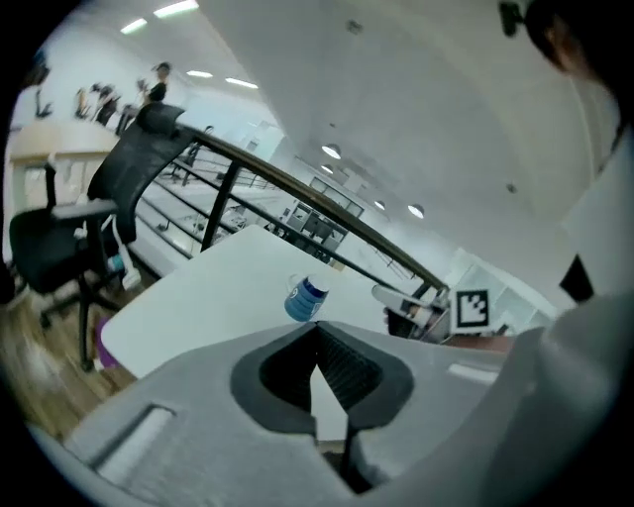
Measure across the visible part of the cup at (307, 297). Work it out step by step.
Actual span ~ 7.5 cm
Endpoints: (288, 295), (323, 300)
Span in the image = sqrt((323 - 288)**2 + (300 - 295)**2) = 35 px
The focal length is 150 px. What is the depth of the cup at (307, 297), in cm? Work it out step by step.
Distance = focal length * actual span / span in the image = 150 * 7.5 / 35 = 32.1 cm
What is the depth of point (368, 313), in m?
0.534
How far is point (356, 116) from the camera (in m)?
2.873
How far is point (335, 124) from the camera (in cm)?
349.5
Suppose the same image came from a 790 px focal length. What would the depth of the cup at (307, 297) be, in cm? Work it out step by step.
Distance = focal length * actual span / span in the image = 790 * 7.5 / 35 = 169.3 cm
